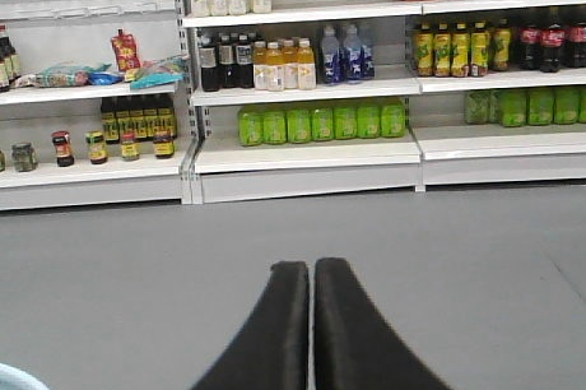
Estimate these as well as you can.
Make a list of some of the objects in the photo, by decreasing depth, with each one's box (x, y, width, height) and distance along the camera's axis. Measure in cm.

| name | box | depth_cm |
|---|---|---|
| green beverage can | [464, 90, 26, 35] | 264.0 |
| green beverage can | [527, 87, 28, 39] | 258.4 |
| green beverage can | [357, 101, 24, 38] | 257.9 |
| green beverage can | [499, 89, 28, 38] | 257.6 |
| green beverage can | [262, 108, 25, 36] | 256.6 |
| green beverage can | [553, 85, 27, 40] | 255.9 |
| green beverage can | [381, 99, 25, 39] | 255.9 |
| green beverage can | [238, 108, 26, 39] | 255.7 |
| small glass jar | [121, 131, 19, 31] | 252.1 |
| small glass jar | [85, 131, 23, 33] | 250.5 |
| small glass jar | [13, 143, 25, 29] | 249.2 |
| white metal shelf | [191, 65, 229, 42] | 248.4 |

